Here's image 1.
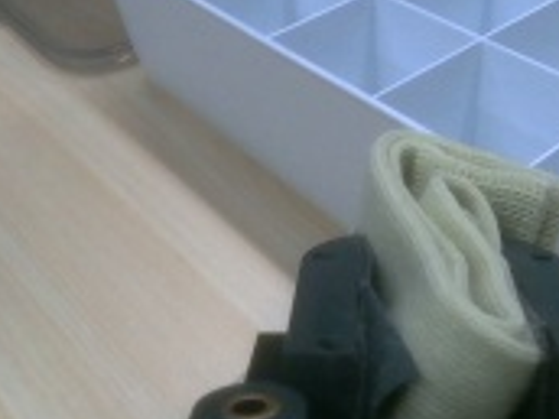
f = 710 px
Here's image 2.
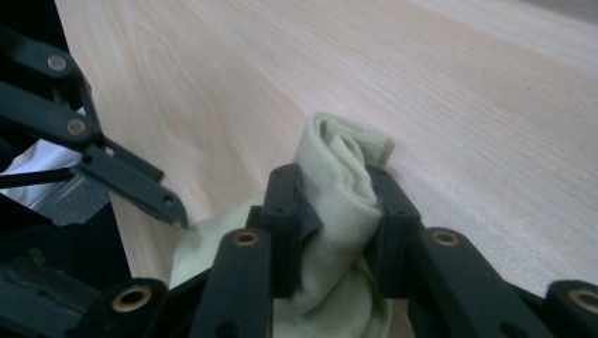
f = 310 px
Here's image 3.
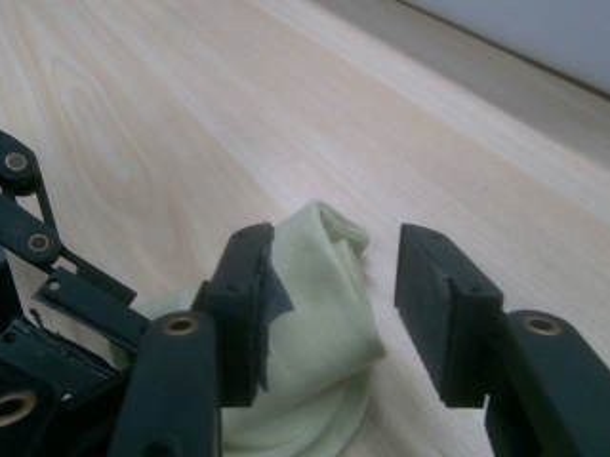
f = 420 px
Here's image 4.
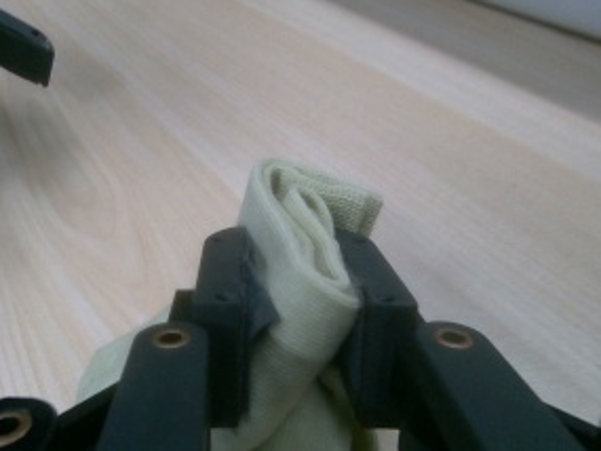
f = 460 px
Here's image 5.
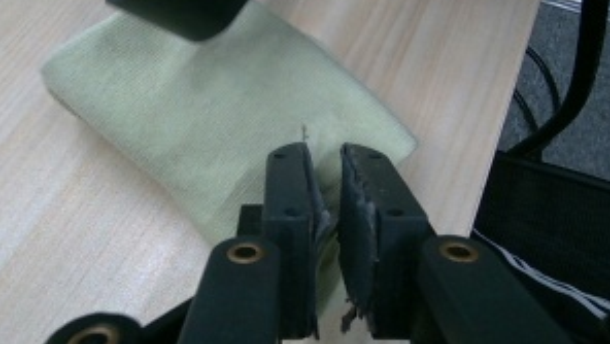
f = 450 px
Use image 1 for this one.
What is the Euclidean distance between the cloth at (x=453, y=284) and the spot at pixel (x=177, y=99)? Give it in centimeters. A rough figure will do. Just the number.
28

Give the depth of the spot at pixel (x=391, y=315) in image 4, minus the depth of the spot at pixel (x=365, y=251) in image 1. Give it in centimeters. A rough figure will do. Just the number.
-2

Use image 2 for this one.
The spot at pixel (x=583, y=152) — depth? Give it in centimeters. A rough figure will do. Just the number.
10

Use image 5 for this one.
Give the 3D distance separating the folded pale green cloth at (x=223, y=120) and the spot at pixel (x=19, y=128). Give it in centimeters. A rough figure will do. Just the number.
8

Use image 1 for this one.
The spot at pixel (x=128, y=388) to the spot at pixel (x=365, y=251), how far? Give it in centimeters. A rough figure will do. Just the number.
17

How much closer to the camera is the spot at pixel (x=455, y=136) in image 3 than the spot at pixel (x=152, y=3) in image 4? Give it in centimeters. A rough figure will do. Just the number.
9

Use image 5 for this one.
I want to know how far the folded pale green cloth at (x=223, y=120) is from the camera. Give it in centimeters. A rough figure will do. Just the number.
11

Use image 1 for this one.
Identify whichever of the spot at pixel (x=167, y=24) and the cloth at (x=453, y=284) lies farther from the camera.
spot at pixel (x=167, y=24)

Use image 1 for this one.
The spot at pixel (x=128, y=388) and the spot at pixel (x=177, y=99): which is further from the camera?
spot at pixel (x=177, y=99)

